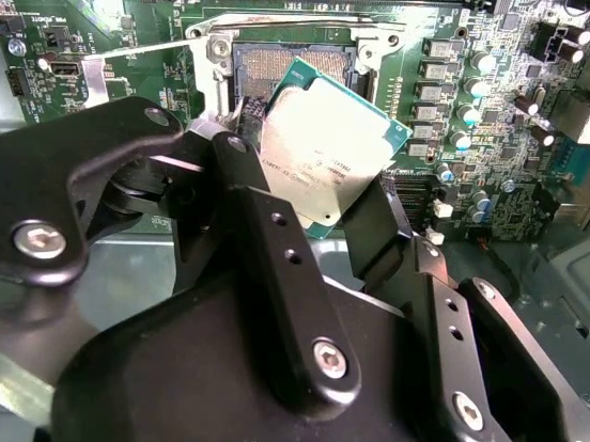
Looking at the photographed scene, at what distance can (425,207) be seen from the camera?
0.25 metres

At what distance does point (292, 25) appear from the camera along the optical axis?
0.20 metres

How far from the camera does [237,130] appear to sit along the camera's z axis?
140mm

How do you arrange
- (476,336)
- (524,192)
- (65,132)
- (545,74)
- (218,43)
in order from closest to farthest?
(65,132)
(476,336)
(218,43)
(545,74)
(524,192)

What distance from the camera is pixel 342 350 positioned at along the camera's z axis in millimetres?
69

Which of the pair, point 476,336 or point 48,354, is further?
point 476,336

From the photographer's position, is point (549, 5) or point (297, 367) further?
point (549, 5)

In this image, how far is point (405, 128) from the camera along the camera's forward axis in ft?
0.48

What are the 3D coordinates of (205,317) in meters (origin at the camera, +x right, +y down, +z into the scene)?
(-0.015, 0.016, 0.070)

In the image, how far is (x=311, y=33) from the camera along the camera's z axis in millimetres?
203

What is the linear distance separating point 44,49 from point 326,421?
0.22 m

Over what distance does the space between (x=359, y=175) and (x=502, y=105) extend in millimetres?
122

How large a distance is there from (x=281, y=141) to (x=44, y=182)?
0.09 m

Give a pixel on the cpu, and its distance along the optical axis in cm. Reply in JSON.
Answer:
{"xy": [329, 153], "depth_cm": 14.7}

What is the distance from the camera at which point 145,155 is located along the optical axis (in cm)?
9.8

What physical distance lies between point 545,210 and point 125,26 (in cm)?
24.6

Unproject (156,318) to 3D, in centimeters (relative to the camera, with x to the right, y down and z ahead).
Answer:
(-2.2, 1.5, 6.6)

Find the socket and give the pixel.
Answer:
[283,68]

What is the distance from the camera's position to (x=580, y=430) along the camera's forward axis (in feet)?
0.29
